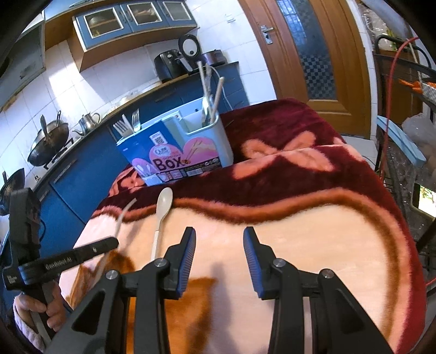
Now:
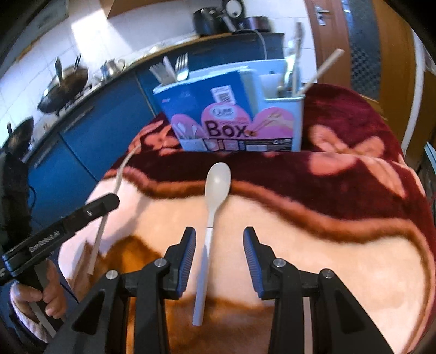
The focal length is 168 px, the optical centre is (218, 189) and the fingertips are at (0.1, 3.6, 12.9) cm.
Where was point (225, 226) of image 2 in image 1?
[169, 229]
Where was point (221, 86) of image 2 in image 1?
[155, 133]
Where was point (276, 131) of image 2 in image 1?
[203, 155]
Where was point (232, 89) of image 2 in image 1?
[162, 134]
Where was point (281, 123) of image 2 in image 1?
[204, 148]
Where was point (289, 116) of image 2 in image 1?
[208, 141]
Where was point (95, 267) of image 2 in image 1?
[87, 280]
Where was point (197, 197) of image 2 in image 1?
[152, 215]
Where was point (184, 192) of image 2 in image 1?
[144, 214]
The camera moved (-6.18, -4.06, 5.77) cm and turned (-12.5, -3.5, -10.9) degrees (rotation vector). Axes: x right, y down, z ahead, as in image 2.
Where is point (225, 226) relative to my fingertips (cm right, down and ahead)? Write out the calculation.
In image 1: (169, 229)
Lens distortion: too large to triangulate
Depth by eye ~ 15.6 cm
Right of the camera = (x - centre x) * depth / focal length = (225 - 218) * 15.6 / 168 = 0.7 cm
Down from the camera = (y - centre y) * depth / focal length = (226 - 189) * 15.6 / 168 = 3.4 cm
From the fingertips = (right, down, depth) - fingertips = (0.7, 3.4, 15.6) - (0.1, 3.6, 12.9) = (0.6, -0.2, 2.7) cm
Between the fingers? no
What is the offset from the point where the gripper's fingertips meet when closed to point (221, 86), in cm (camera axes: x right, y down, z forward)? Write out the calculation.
In image 1: (155, 133)
Lens distortion: too large to triangulate
Depth by eye ~ 14.7 cm
Right of the camera ~ 0.4 cm
Down from the camera ~ -10.4 cm
From the fingertips = (right, down, depth) - fingertips = (0.4, -10.4, 14.7) - (0.1, 3.6, 12.9) = (0.3, -14.0, 1.8) cm
Between the fingers? no
